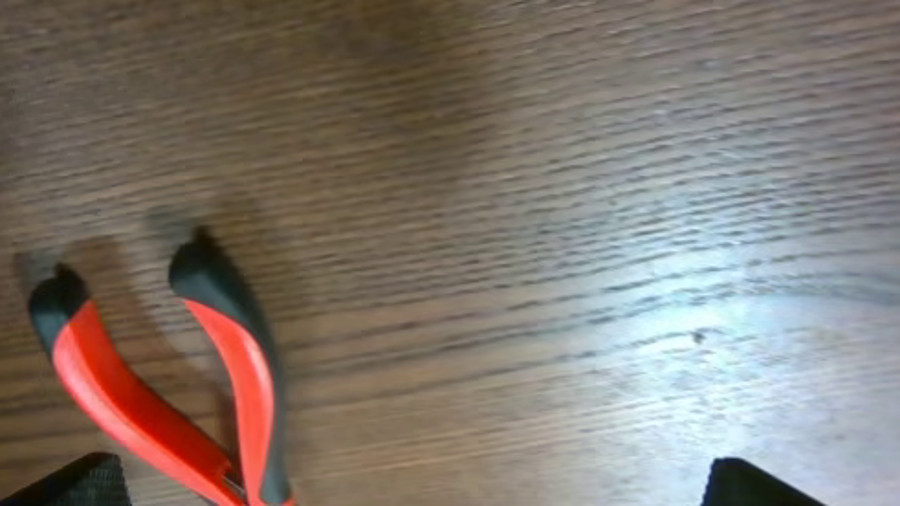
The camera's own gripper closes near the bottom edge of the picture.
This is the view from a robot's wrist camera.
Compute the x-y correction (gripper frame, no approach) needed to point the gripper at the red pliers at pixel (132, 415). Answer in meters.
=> left by 0.070 m, down by 0.023 m
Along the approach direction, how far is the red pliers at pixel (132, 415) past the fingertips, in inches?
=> approximately 1.8 in
